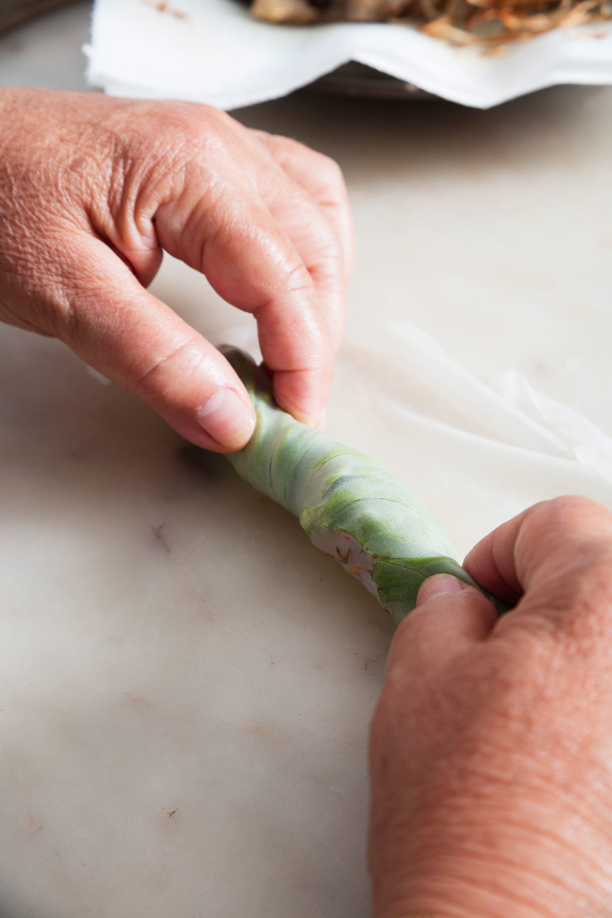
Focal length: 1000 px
How far is the rolled wrapper @ [342, 502] from me, looking through this camera in metres? Tell me briefly.
Answer: It's 0.286 m away.
Compare the depth of the point at [79, 247] and the point at [431, 195]; which is closer to the camera? Tell me briefly.
Answer: The closer one is the point at [79, 247].
the depth at the point at [228, 737] in metres? Tell me briefly.
Answer: 0.280 m from the camera.
Tell me how far into the scene the point at [67, 696] sits, measured from the camera. Measure in metres. Tell me briefly.
Answer: Roughly 0.287 m from the viewpoint.
